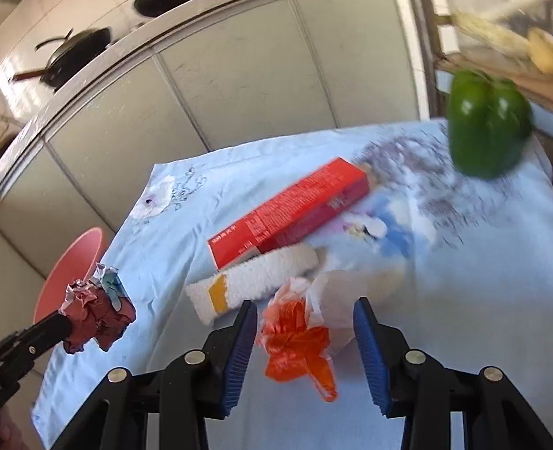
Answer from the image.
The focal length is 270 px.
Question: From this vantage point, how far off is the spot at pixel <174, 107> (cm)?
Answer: 64 cm

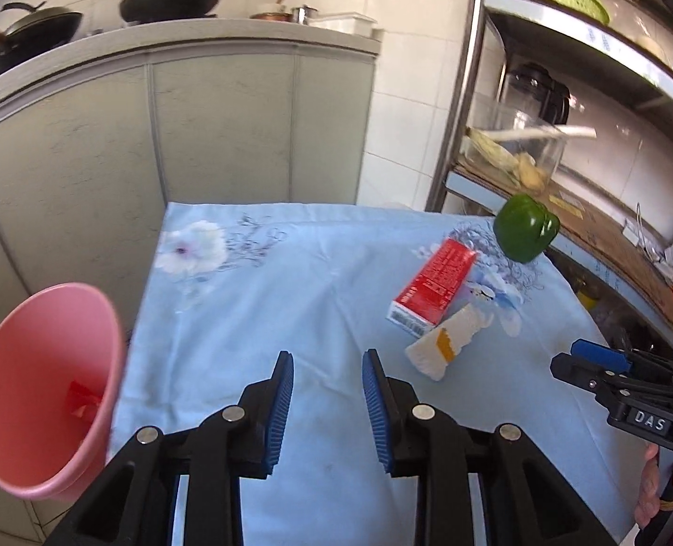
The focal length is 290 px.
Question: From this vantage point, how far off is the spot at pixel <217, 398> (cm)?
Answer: 17 cm

